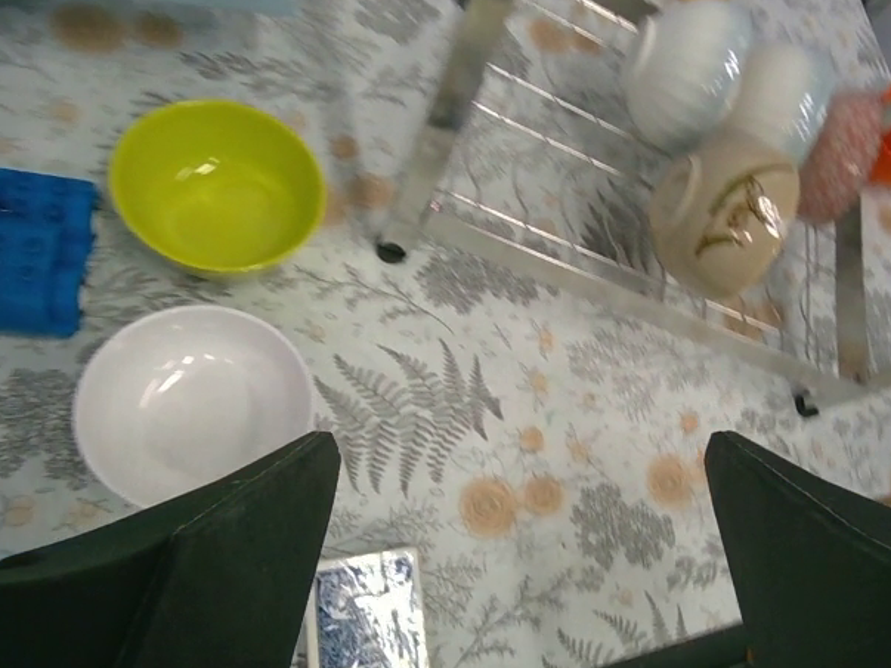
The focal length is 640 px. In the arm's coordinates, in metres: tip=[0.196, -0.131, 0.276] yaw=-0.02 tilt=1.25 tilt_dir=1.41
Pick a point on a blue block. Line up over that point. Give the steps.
Blue block: at (34, 251)
Where the gripper would land: (353, 527)
Offset right in the image ≈ -0.182 m
Offset up in the image ≈ 0.129 m
Image right, in the arm's axes = (cos(yaw), sin(yaw)) = (cos(-0.02), sin(-0.02)) = (1.000, -0.020)
Image up, in the arm's axes = (-sin(yaw), cos(yaw)) = (0.020, 1.000)
Move = offset right × image right + offset up × image up = -0.182 × (1.000, -0.020) + 0.129 × (0.020, 1.000) = (-0.179, 0.133) m
Goal = tip + move = (0.196, -0.131) + (-0.179, 0.133) = (0.017, 0.002) m
Length of the move = √((-0.179)² + 0.133²) = 0.223 m
Lined up to begin with (within 0.02 m)? 0.223 ≥ 0.02, so no
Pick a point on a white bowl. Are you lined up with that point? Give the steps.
White bowl: at (194, 402)
Where the gripper would land: (353, 527)
Offset right in the image ≈ -0.097 m
Offset up in the image ≈ 0.064 m
Image right, in the arm's axes = (cos(yaw), sin(yaw)) = (cos(-0.02), sin(-0.02)) = (1.000, -0.020)
Image up, in the arm's axes = (-sin(yaw), cos(yaw)) = (0.020, 1.000)
Move = offset right × image right + offset up × image up = -0.097 × (1.000, -0.020) + 0.064 × (0.020, 1.000) = (-0.096, 0.066) m
Goal = tip + move = (0.196, -0.131) + (-0.096, 0.066) = (0.100, -0.065) m
Length of the move = √((-0.096)² + 0.066²) = 0.116 m
Lined up (within 0.02 m)? 0.116 ≥ 0.02, so no
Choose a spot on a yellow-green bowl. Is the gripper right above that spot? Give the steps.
Yellow-green bowl: at (216, 185)
Where the gripper would land: (353, 527)
Offset right in the image ≈ -0.108 m
Offset up in the image ≈ 0.206 m
Image right, in the arm's axes = (cos(yaw), sin(yaw)) = (cos(-0.02), sin(-0.02)) = (1.000, -0.020)
Image up, in the arm's axes = (-sin(yaw), cos(yaw)) = (0.020, 1.000)
Move = offset right × image right + offset up × image up = -0.108 × (1.000, -0.020) + 0.206 × (0.020, 1.000) = (-0.104, 0.208) m
Goal = tip + move = (0.196, -0.131) + (-0.104, 0.208) = (0.092, 0.077) m
Length of the move = √((-0.104)² + 0.208²) = 0.233 m
Lined up (within 0.02 m)? 0.233 ≥ 0.02, so no
